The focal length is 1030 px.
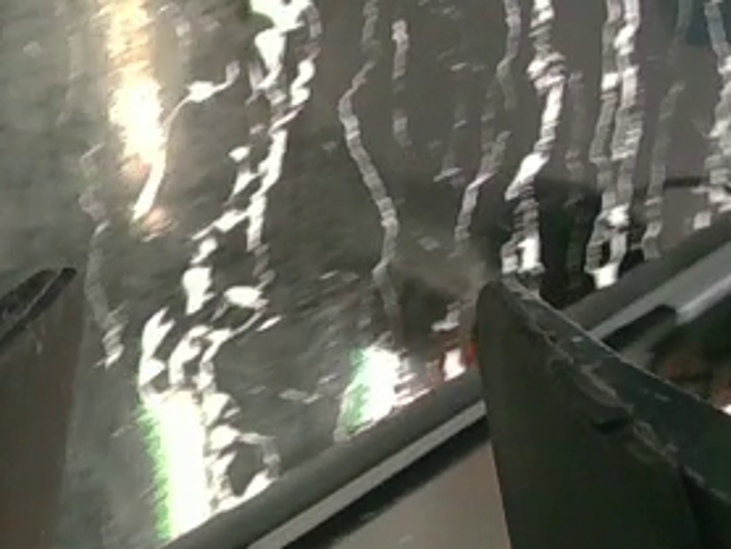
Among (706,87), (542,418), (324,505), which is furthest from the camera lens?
(706,87)

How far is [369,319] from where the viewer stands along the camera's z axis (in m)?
0.372

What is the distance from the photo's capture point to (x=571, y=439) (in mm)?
106

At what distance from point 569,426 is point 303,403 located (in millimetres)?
261

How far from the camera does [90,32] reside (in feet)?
0.828

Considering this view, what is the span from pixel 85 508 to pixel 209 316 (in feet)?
0.220

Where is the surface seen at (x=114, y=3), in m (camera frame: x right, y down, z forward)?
(-0.065, -0.069, 0.254)

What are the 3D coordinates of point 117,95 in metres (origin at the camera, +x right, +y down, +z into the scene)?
(-0.066, -0.047, 0.265)

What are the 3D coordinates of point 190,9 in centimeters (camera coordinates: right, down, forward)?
(-4.8, -7.2, 27.1)

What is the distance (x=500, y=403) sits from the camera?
0.451 feet

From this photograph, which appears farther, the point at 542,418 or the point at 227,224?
the point at 227,224

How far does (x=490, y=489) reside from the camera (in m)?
0.467

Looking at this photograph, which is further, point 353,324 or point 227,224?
point 353,324

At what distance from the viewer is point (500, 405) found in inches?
5.42

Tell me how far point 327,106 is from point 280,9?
39 millimetres

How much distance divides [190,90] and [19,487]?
181 millimetres

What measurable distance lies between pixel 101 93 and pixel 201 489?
14.3cm

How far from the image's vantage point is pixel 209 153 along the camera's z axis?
0.294 m

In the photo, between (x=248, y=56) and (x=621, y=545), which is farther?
(x=248, y=56)

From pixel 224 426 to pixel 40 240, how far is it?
0.102 m

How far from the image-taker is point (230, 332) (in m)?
0.325

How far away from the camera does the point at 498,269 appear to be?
421 millimetres

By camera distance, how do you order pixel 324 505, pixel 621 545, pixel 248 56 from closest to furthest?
pixel 621 545 < pixel 248 56 < pixel 324 505
